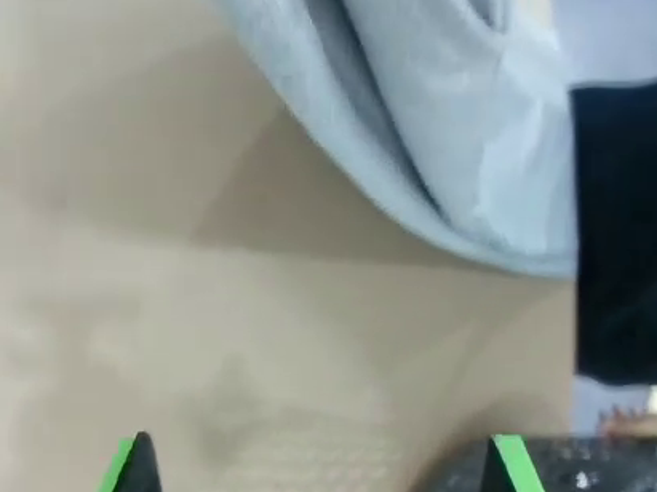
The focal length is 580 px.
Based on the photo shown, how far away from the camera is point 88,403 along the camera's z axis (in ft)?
1.175

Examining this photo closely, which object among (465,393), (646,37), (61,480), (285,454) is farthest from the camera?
(646,37)

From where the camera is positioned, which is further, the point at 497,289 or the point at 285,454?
the point at 497,289

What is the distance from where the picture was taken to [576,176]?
578mm

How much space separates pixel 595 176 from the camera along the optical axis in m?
0.558

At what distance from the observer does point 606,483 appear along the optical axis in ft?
0.971

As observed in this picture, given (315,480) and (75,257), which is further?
(315,480)

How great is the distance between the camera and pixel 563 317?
21.66 inches

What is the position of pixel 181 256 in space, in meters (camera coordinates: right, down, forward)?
(-0.103, 0.007, 0.398)

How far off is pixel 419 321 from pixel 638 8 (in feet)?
8.048

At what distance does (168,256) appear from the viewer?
0.394 m

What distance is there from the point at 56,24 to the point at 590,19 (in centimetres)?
217.9

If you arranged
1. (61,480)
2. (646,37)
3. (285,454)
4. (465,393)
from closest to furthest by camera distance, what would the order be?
(61,480) < (285,454) < (465,393) < (646,37)

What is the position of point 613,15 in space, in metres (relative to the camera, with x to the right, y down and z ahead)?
(1.180, -0.983, 2.091)

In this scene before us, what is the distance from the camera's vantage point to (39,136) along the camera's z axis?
0.363 m

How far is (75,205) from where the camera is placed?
37.0 cm

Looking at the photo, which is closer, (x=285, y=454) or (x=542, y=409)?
(x=285, y=454)

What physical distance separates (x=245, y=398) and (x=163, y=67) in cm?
25.1

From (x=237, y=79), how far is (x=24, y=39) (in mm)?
166

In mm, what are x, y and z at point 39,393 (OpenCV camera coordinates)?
(-194, 96, 345)

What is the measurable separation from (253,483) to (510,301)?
0.285 m

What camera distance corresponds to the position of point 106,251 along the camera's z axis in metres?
0.376

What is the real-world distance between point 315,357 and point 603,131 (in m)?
0.385
